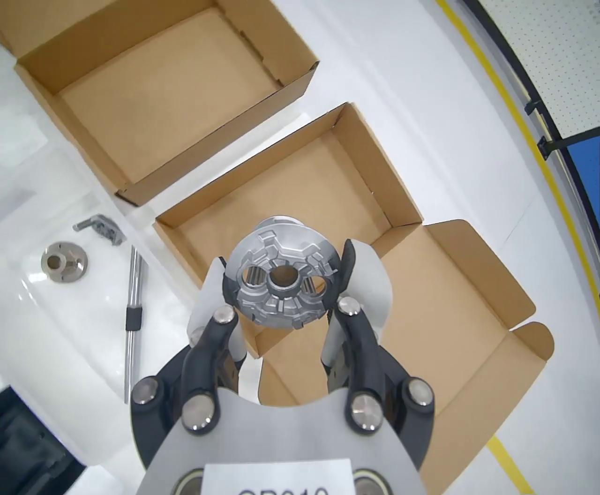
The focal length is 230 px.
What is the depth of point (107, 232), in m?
0.30
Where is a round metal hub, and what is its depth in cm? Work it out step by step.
Location: (281, 263)
Edges: (255, 323), (312, 229)
Apparent span = √((312 - 255)² + (323 - 229)²) = 110 px
Physical span ≈ 5.5 cm
Depth = focal length · physical span / apparent span = 230 · 5.5 / 110 = 11.5 cm
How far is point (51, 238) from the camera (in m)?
0.28
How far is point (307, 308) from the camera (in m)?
0.11
